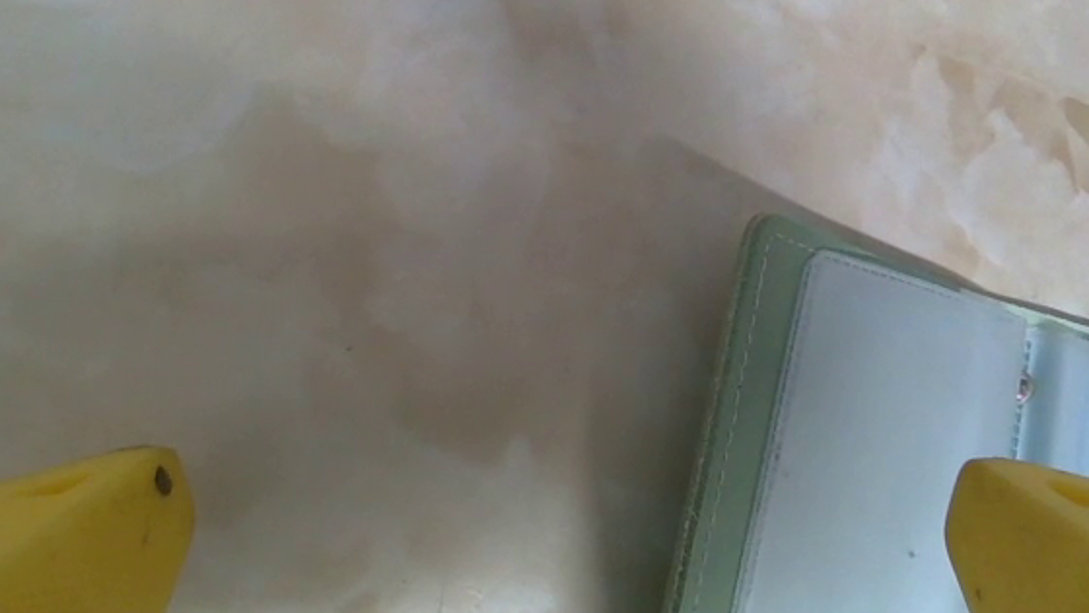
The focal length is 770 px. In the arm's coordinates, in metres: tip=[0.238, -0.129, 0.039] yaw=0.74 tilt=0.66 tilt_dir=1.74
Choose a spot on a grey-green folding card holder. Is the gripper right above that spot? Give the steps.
Grey-green folding card holder: pixel (868, 479)
Going straight down, the gripper lands at: (498, 445)
Offset right in the image ≈ 0.063 m
Offset up in the image ≈ -0.008 m
Image right, in the arm's axes = (cos(yaw), sin(yaw)) = (cos(0.74), sin(0.74)) = (0.738, 0.674)
Image up, in the arm's axes = (-sin(yaw), cos(yaw)) = (-0.674, 0.738)
Move = offset right * image right + offset up * image up = 0.063 * (0.738, 0.674) + (-0.008) * (-0.674, 0.738) = (0.052, 0.037) m
Target = tip + move = (0.238, -0.129) + (0.052, 0.037) = (0.290, -0.092) m
Distance to move = sqrt(0.052^2 + 0.037^2) = 0.064 m
Lined up (within 0.02 m)? 0.064 >= 0.02, so no
